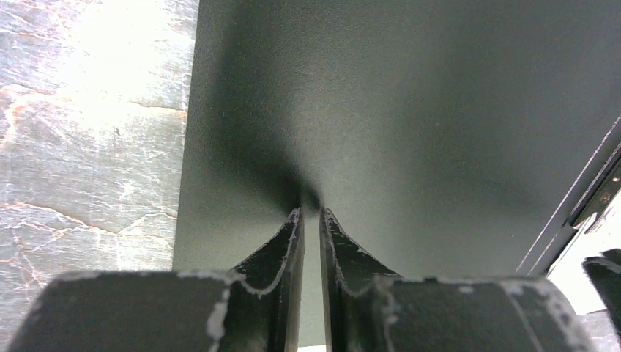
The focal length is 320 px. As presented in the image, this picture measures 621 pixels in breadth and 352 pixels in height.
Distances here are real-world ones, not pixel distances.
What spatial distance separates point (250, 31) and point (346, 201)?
0.287ft

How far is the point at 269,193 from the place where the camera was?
0.470 ft

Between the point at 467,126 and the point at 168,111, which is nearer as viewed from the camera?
the point at 168,111

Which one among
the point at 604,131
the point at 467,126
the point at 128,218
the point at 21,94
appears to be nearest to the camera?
the point at 21,94

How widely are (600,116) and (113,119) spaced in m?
0.250

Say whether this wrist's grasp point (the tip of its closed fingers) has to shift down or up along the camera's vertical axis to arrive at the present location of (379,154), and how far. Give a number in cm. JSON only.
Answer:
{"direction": "up", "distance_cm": 2.9}

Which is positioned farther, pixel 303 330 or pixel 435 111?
pixel 303 330

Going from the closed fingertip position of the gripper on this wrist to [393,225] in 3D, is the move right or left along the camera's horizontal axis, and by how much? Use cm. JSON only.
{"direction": "right", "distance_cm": 4.5}

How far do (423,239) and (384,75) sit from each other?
0.104 m

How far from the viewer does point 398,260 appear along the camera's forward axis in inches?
7.55

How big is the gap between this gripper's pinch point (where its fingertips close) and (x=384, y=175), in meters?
0.042

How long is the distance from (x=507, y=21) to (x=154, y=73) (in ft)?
0.477

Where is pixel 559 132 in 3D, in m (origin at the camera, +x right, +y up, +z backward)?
(0.140, 0.026, -0.180)

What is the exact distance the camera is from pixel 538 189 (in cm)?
19.9

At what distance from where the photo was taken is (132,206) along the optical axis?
12.7cm

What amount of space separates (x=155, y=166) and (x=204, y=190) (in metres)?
0.021

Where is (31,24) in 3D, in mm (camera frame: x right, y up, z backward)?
(-83, 45, -92)

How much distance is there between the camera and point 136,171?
121 mm

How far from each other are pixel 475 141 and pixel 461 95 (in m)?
0.029

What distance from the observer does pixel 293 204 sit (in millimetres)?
150

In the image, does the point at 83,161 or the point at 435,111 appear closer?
the point at 83,161

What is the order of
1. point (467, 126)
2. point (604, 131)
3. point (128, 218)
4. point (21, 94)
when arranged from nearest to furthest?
point (21, 94), point (128, 218), point (467, 126), point (604, 131)

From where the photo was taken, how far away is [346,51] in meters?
0.123

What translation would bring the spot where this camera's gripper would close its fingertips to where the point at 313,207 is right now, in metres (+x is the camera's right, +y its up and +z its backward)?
(0.001, 0.004, -0.005)

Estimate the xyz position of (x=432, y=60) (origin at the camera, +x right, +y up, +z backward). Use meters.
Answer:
(0.050, 0.050, -0.136)

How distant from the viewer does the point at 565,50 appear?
154 mm

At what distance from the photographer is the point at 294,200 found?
148 mm
